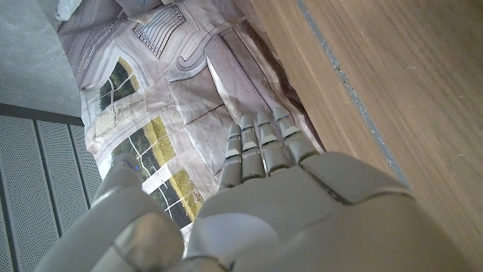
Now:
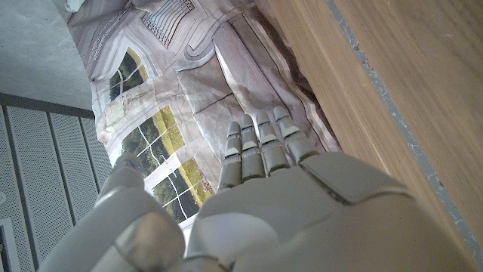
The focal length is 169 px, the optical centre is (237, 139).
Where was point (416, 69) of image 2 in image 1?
[389, 94]
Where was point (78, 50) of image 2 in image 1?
[68, 58]
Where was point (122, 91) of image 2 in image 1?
[113, 100]
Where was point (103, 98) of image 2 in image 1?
[92, 108]
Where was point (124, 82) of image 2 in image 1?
[114, 92]
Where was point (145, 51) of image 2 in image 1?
[137, 61]
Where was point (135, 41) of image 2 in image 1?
[127, 51]
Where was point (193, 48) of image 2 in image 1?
[185, 59]
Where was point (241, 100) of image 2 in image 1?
[232, 111]
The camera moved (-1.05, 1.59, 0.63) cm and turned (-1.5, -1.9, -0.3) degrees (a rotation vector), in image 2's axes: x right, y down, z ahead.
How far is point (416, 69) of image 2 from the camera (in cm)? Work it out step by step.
Match in image 1: (389, 94)
Lens distortion: small, but non-square pixels can throw off triangulation
Depth by eye ≈ 18.0 cm
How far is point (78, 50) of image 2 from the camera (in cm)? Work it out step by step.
Match in image 1: (68, 58)
Lens distortion: small, but non-square pixels can throw off triangulation
Depth by eye ≈ 77.8 cm
